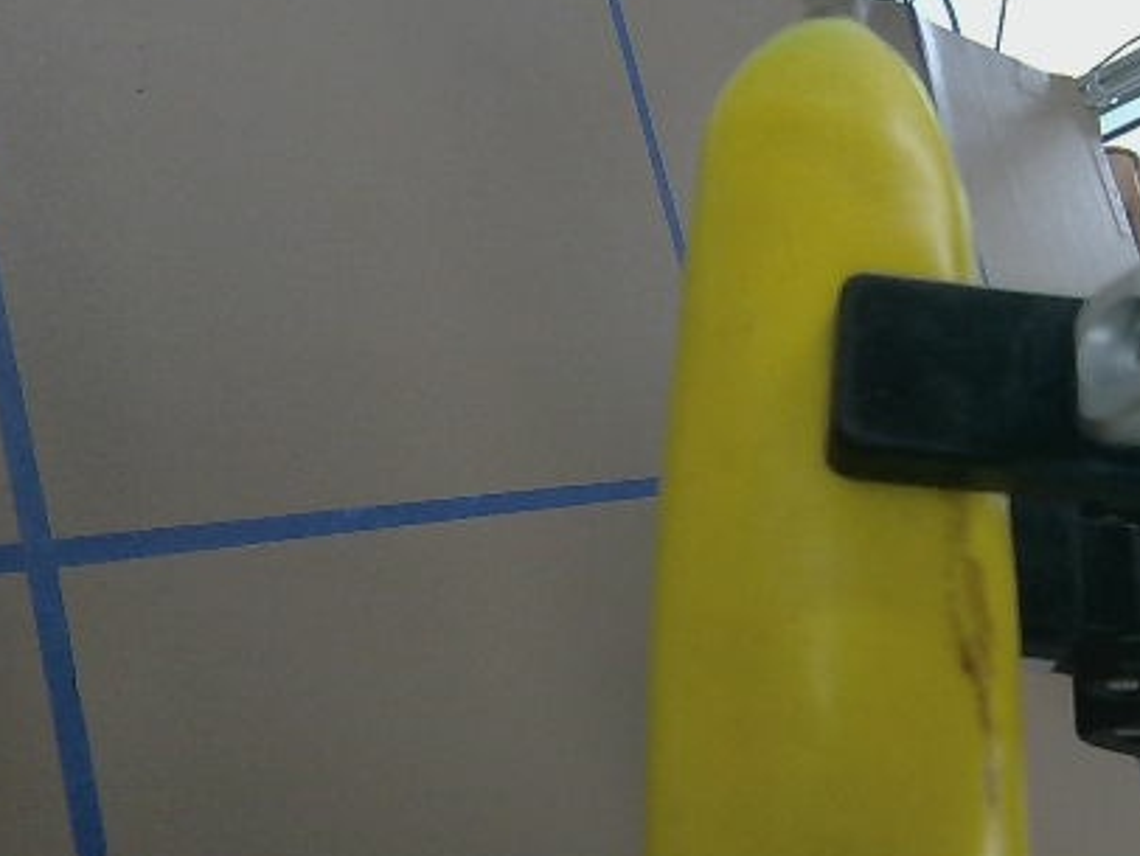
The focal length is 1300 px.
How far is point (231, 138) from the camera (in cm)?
55.5
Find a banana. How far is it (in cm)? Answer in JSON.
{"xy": [838, 840], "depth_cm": 13.0}
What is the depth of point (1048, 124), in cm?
133.5
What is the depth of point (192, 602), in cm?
47.6
